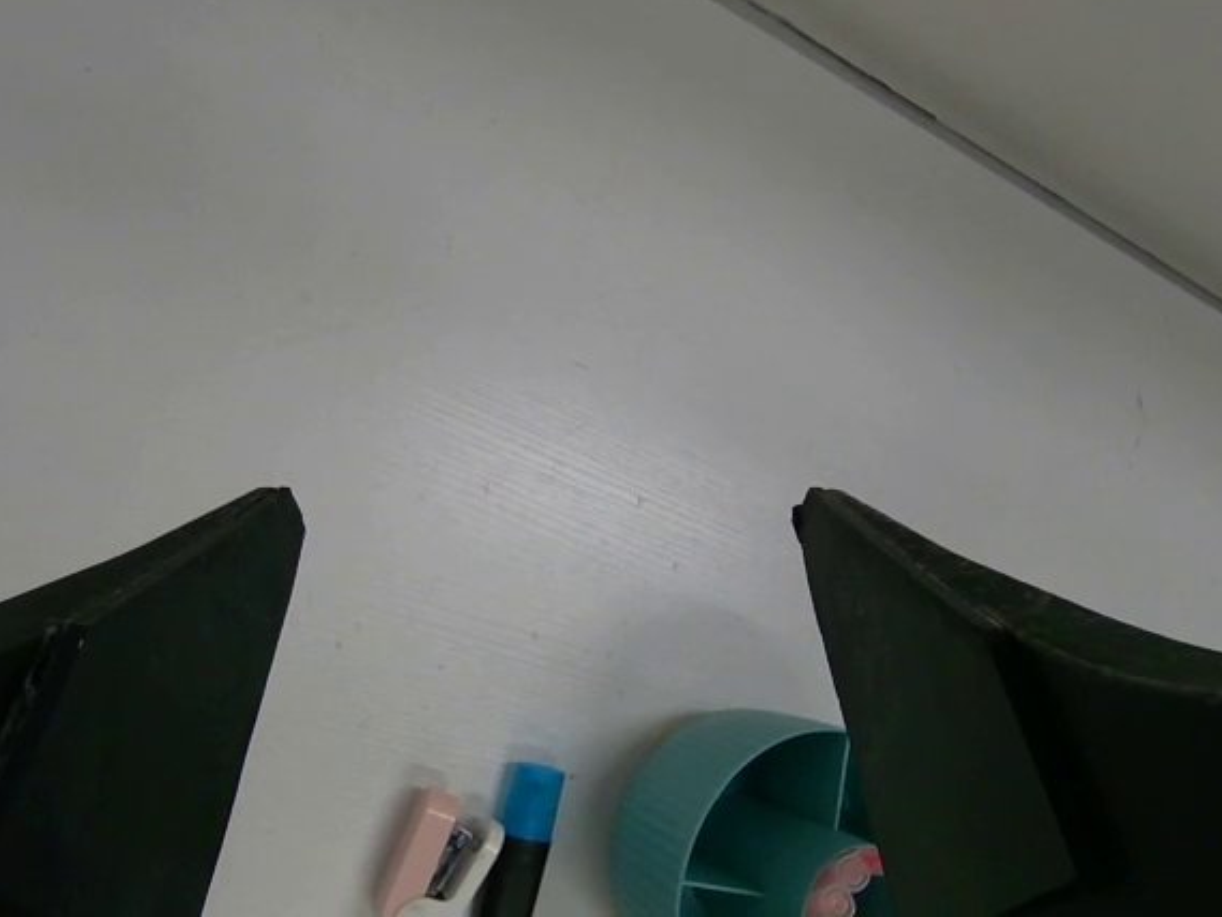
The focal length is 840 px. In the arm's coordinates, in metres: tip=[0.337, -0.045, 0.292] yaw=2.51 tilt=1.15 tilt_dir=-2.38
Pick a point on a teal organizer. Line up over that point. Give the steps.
Teal organizer: pixel (744, 804)
Spot straight below the gripper: (351, 571)
Gap right in the picture: about 0.186 m
Gap up in the picture: about -0.112 m
Picture right, in the arm's axes = (cos(yaw), sin(yaw)) = (cos(2.51), sin(2.51)) = (-0.807, 0.590)
Picture up, in the arm's axes = (-sin(yaw), cos(yaw)) = (-0.590, -0.807)
Move = gap right * picture right + gap up * picture up = 0.186 * (-0.807, 0.590) + (-0.112) * (-0.590, -0.807) = (-0.084, 0.200) m
New position = tip + move = (0.337, -0.045) + (-0.084, 0.200) = (0.253, 0.155) m
Length of the move = sqrt((-0.084)^2 + 0.200^2) = 0.217 m
Lined up before moving (within 0.02 m)? 0.217 >= 0.02, so no
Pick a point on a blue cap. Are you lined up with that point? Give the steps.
Blue cap: pixel (535, 787)
Spot straight below the gripper: (351, 571)
Gap right in the picture: about 0.091 m
Gap up in the picture: about -0.103 m
Picture right, in the arm's axes = (cos(yaw), sin(yaw)) = (cos(2.51), sin(2.51)) = (-0.807, 0.590)
Picture up, in the arm's axes = (-sin(yaw), cos(yaw)) = (-0.590, -0.807)
Move = gap right * picture right + gap up * picture up = 0.091 * (-0.807, 0.590) + (-0.103) * (-0.590, -0.807) = (-0.013, 0.137) m
New position = tip + move = (0.337, -0.045) + (-0.013, 0.137) = (0.324, 0.092) m
Length of the move = sqrt((-0.013)^2 + 0.137^2) = 0.138 m
Lined up (within 0.02 m)? 0.138 >= 0.02, so no
